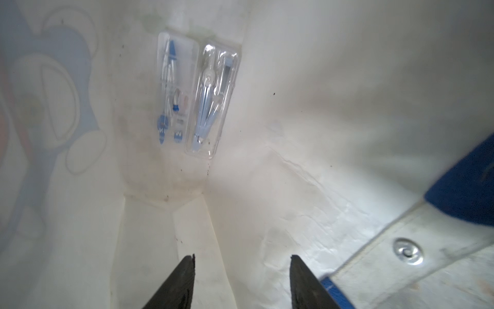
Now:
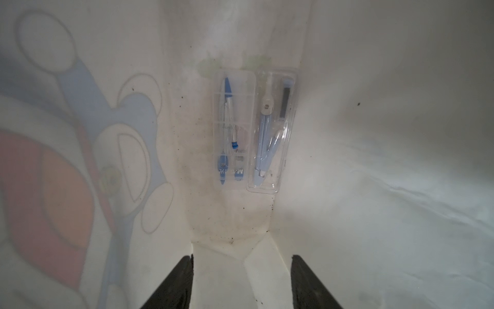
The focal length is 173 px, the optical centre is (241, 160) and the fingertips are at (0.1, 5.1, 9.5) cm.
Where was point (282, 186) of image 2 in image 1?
[217, 154]
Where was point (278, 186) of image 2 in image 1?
[213, 154]
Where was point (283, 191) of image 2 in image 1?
[217, 158]
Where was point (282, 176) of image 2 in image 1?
[217, 145]
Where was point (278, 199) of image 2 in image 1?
[212, 166]
